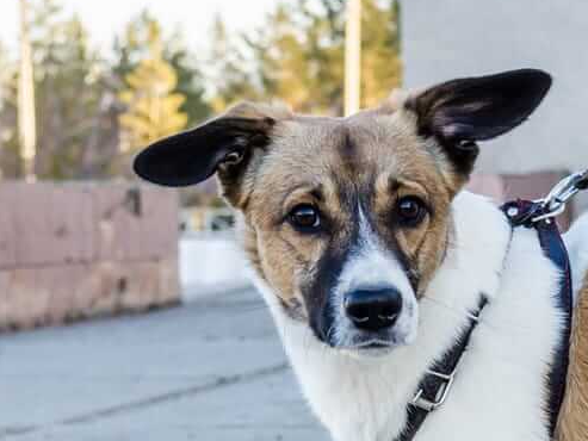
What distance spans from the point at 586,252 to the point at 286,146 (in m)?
0.77

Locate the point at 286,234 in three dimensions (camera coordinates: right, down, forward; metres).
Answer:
(-0.02, 0.03, 3.41)

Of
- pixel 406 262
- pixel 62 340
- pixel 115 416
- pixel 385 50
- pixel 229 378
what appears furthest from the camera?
pixel 385 50

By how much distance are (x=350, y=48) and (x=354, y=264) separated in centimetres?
3814

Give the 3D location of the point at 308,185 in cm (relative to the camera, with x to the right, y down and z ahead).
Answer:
(3, -8, 337)

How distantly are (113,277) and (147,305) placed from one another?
831mm

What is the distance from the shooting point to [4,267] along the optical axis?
44.3 ft

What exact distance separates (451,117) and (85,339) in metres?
9.28

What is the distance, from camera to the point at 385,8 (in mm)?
71497

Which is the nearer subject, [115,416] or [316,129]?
[316,129]

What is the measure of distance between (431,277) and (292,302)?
341mm

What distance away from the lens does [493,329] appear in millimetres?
3232

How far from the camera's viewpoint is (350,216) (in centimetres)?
330

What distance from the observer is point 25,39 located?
162 ft

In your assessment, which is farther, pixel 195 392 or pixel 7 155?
pixel 7 155

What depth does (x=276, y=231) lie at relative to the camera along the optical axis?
344 centimetres

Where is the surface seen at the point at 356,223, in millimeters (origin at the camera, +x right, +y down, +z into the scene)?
(141, 7, 3283)

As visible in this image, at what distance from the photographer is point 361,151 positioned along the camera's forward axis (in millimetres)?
3408

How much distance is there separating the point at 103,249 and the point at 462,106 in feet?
39.3

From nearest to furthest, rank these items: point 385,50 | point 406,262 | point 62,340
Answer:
point 406,262, point 62,340, point 385,50

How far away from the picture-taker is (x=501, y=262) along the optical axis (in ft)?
11.0

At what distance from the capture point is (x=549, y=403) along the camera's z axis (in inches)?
124
